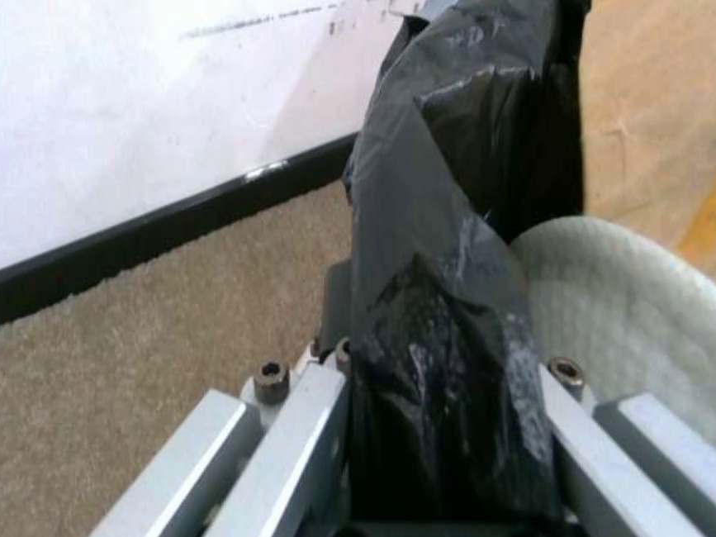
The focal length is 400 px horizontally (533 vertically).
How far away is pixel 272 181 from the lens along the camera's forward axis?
1.671 feet

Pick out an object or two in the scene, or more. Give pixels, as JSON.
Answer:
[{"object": "black bag liner", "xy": [452, 207]}]

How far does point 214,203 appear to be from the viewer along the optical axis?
0.476m

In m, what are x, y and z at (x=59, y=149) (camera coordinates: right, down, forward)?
(-0.272, -0.081, 0.356)

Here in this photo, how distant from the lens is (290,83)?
45.1 cm

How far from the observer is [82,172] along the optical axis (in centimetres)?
37.7

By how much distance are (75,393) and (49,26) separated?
0.824 ft

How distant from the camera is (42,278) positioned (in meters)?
0.402

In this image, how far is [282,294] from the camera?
482 millimetres

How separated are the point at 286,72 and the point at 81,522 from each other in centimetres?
37.8

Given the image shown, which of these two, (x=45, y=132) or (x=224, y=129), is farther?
(x=224, y=129)

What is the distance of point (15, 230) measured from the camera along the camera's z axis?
37.4 cm

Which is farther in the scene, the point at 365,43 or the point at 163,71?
the point at 365,43

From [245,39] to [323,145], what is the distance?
6.33 inches

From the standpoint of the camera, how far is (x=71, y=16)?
1.000 feet

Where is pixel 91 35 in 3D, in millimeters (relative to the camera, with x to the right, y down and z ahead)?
(-219, -143, 320)

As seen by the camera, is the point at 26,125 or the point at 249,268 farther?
the point at 249,268

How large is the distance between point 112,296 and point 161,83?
189 millimetres
